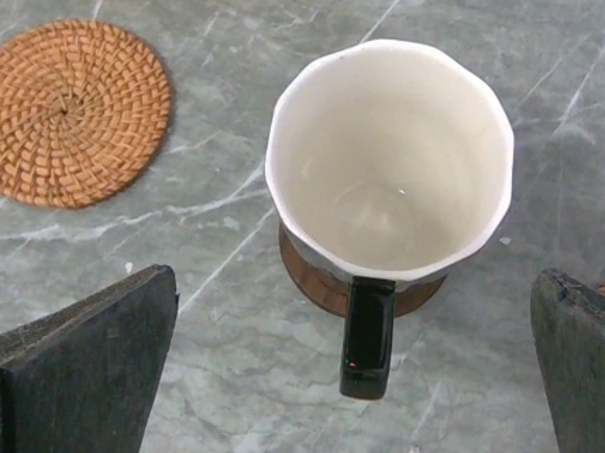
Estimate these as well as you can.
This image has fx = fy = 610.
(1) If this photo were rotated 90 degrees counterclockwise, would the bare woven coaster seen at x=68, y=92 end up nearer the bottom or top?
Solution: bottom
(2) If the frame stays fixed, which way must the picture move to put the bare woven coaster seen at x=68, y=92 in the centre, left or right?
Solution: right
